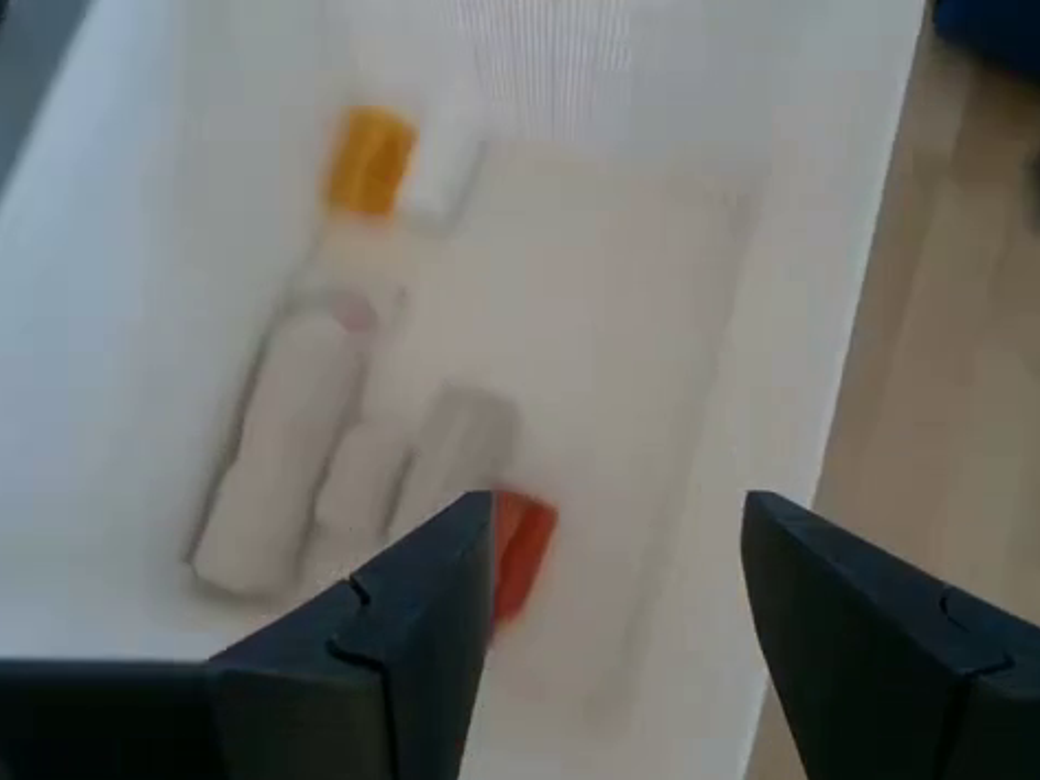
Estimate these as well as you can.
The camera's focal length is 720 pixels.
End to end, the white gauze roll near [302, 398] spans about 16.8 centimeters.
From the image, the width of the white gauze roll near [302, 398] is estimated at 4.9 centimeters.
The scene depth at the white gauze roll near [302, 398] is 41.0 centimeters.
